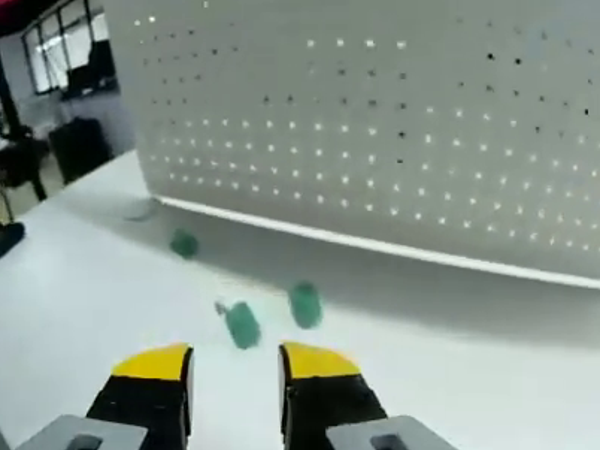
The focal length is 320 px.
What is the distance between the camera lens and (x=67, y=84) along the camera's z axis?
2022 mm

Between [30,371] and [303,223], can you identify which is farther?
[303,223]

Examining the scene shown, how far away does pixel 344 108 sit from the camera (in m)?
0.266

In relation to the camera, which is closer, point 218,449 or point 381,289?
point 218,449

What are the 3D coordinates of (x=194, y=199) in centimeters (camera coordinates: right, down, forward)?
(-13.9, -3.3, 40.4)

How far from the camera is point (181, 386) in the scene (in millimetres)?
76

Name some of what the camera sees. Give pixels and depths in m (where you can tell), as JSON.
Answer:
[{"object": "upright pegboard", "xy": [426, 82], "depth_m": 0.227}, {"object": "white table", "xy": [529, 352]}]

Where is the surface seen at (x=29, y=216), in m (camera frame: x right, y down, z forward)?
(-0.483, -0.006, 0.418)

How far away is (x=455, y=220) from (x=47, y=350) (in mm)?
409

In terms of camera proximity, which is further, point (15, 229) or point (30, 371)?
point (15, 229)

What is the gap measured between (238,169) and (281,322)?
0.583 feet

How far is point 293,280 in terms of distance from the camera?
11.97 inches

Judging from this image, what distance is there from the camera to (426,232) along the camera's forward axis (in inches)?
11.95

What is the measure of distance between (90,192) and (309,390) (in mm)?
561

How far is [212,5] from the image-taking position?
24.3 cm

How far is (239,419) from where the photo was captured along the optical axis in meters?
0.187

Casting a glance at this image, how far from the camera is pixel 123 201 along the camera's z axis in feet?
1.460

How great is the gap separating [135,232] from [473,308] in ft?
1.318
